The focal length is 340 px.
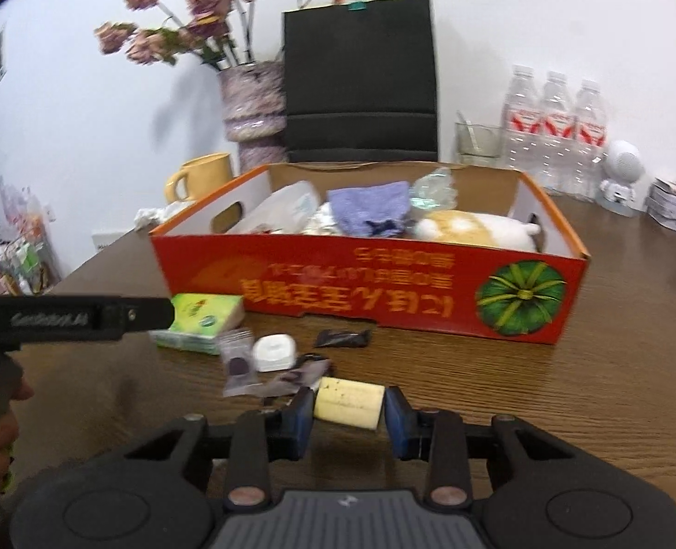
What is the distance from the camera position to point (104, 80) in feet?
2.469

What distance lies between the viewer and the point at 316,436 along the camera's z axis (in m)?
0.170

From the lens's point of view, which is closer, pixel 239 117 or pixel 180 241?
pixel 180 241

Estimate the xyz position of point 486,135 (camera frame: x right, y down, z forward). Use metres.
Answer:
(0.263, -0.257, 0.545)

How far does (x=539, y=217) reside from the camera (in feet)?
0.913

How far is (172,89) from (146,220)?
437 mm

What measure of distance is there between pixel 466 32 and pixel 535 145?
241 millimetres

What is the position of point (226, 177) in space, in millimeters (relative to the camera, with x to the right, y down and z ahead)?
(-200, -179, 584)

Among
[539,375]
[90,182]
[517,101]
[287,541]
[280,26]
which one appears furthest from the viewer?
[90,182]

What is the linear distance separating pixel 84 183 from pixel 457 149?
1236mm

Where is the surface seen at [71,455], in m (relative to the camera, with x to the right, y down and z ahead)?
(-0.183, 0.114, 0.155)

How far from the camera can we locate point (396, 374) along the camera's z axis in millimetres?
205

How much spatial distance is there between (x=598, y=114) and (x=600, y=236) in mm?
245

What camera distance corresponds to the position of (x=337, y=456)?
6.23 inches

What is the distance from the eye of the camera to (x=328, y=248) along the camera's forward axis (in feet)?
0.718

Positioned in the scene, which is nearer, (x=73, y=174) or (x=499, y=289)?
(x=499, y=289)

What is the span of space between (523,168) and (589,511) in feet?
2.007

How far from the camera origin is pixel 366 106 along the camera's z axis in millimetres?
506

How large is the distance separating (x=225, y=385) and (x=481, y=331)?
0.176m

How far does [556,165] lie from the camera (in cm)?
49.9

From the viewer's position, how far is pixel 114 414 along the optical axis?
18.8 cm

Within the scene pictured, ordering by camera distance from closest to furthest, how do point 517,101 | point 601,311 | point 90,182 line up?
point 601,311 < point 517,101 < point 90,182

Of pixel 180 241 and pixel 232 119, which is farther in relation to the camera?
pixel 232 119
